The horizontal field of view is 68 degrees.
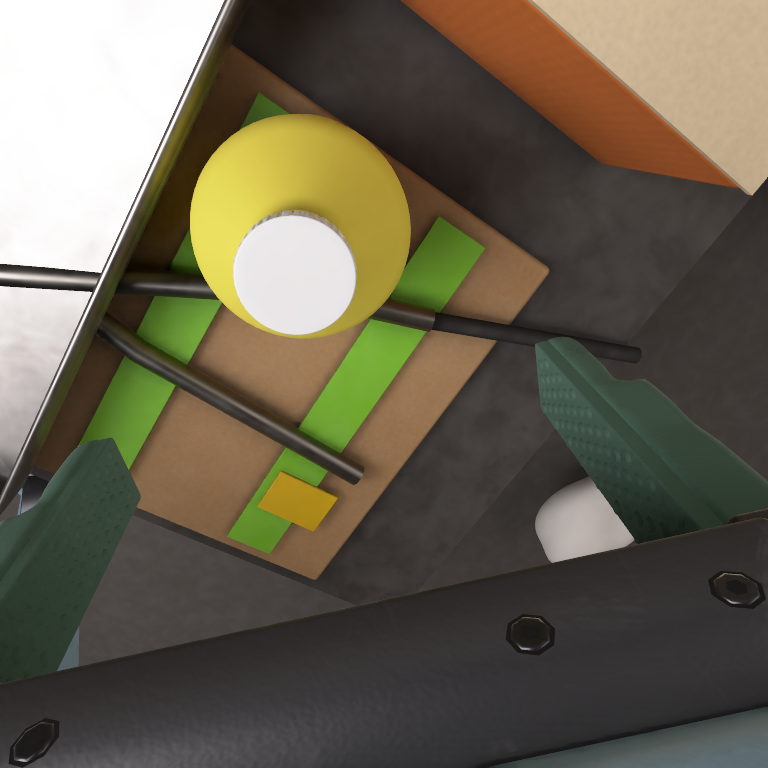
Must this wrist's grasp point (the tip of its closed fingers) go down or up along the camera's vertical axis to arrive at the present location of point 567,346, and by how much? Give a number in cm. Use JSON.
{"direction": "up", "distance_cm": 1.9}

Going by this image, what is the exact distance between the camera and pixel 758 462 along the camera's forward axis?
169.4 cm

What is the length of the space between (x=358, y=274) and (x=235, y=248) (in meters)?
0.080

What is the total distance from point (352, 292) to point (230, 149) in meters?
0.144

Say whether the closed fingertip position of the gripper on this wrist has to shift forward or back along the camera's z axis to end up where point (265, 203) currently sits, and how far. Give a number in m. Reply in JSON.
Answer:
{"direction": "forward", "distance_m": 0.195}

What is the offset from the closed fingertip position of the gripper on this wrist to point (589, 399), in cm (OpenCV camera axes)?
(5.6, -0.7, -3.5)

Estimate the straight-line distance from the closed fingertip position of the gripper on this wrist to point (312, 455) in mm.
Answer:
512

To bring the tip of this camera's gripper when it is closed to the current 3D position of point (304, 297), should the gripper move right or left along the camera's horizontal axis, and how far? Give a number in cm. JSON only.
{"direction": "left", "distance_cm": 3.0}

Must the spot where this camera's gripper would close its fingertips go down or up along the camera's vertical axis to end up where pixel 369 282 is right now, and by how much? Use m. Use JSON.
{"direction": "up", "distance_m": 0.080}

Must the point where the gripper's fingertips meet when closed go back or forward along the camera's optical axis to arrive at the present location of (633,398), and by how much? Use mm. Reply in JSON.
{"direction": "back", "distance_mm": 39}

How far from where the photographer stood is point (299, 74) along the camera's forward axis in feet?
1.714

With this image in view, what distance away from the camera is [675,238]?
624mm

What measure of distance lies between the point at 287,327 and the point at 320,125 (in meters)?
0.149

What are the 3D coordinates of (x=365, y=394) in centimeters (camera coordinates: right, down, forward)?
(-2.1, 1.2, 64.6)

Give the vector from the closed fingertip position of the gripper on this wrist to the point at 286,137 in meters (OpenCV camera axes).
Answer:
(-0.049, -0.168, 0.214)

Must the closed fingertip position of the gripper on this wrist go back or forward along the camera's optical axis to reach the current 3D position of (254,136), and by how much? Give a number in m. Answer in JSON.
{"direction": "forward", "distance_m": 0.217}

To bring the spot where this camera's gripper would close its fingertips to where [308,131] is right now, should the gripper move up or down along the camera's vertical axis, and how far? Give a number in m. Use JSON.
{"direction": "up", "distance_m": 0.173}

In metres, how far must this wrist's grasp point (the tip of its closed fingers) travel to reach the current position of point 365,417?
0.508

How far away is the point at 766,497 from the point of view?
83 millimetres

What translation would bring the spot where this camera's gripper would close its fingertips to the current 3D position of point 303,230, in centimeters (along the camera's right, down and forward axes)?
(-2.8, -9.0, 14.6)
